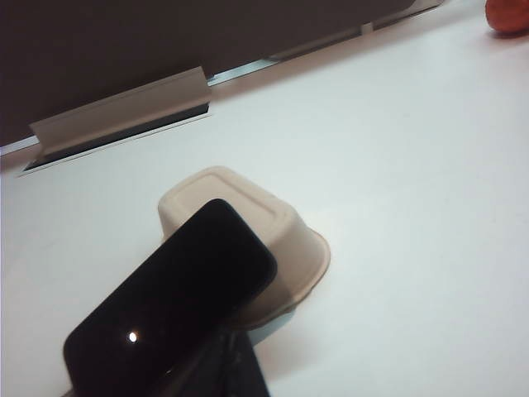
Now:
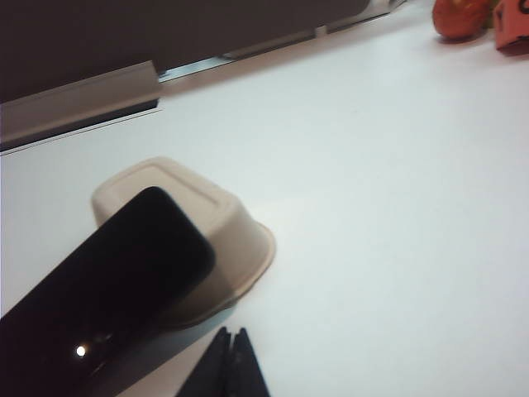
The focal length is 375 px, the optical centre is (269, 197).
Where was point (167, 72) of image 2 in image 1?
[215, 76]
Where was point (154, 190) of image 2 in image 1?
[219, 202]
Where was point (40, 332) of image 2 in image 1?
[122, 332]
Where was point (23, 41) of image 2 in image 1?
[83, 53]
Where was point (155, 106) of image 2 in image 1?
[206, 111]
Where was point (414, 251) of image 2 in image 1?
[472, 262]
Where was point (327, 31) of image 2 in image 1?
[373, 28]
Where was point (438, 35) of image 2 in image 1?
[492, 30]
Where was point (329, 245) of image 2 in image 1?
[383, 253]
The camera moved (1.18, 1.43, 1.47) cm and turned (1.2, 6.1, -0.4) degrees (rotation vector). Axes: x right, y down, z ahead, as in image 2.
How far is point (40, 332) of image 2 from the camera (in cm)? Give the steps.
Match in image 1: (122, 332)
Lens distortion: small
With the camera's turn undone = (122, 332) rotated by (-1.2, -6.1, 0.4) degrees = (71, 347)
Disparity in x = 71 - 40 = 31 px
Pixels from centre = 71 - 269 = -198 px
Depth = (focal length * move right - pixels from centre * move ahead) / disparity = (375 * 1.18 - (-198) * 1.47) / 31 = (442.5 - (-291.06)) / 31 = 733.56 / 31 = 23.7 cm
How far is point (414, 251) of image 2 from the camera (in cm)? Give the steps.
Match in image 1: (472, 262)
Lens distortion: small
With the camera's turn undone = (472, 262) rotated by (-1.2, -6.1, 0.4) degrees = (423, 268)
Disparity in y = 268 - 251 = 17 px
Pixels from centre = 268 - 197 = 71 px
Depth = (focal length * move down - pixels from centre * move ahead) / disparity = (375 * 1.43 - 71 * 1.47) / 17 = (536.25 - 104.37) / 17 = 431.88 / 17 = 25.4 cm
